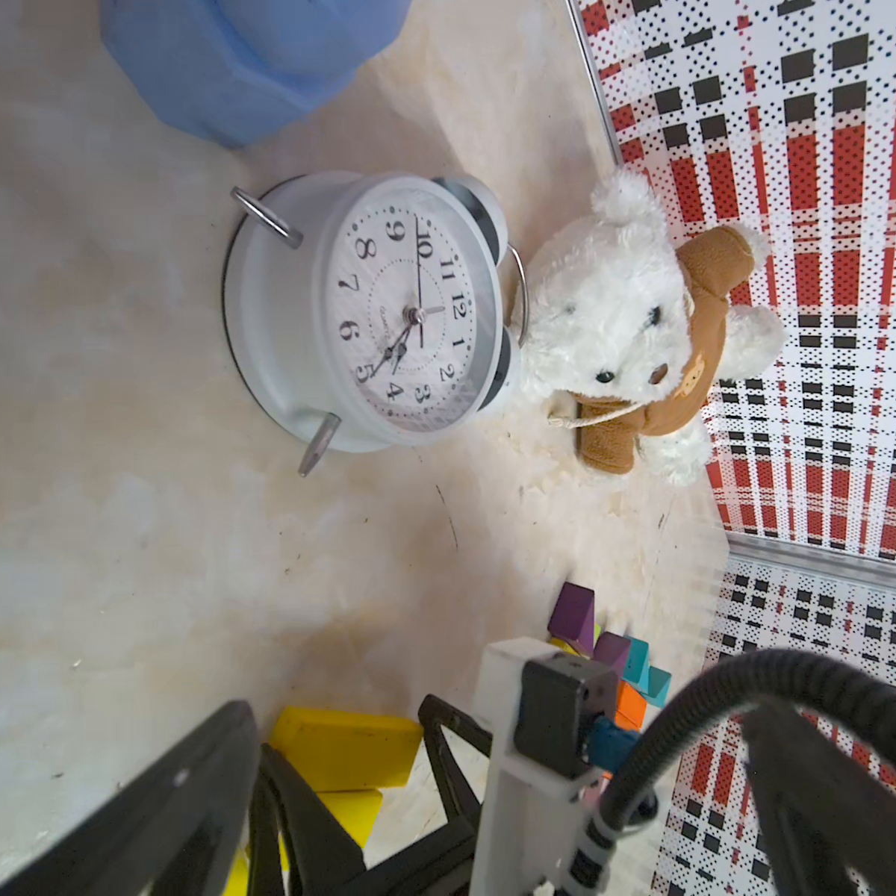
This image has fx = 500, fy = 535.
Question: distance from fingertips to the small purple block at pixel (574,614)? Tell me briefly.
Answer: roughly 33.4 centimeters

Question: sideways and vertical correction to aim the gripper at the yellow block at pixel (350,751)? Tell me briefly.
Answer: Shift 7.2 centimeters to the left and 14.6 centimeters down.

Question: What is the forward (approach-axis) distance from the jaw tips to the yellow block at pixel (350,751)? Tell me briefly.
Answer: Around 9.2 centimeters to go.

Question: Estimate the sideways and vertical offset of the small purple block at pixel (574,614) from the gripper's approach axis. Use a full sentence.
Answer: It's 6.2 centimeters to the right and 21.5 centimeters down in the gripper's frame.

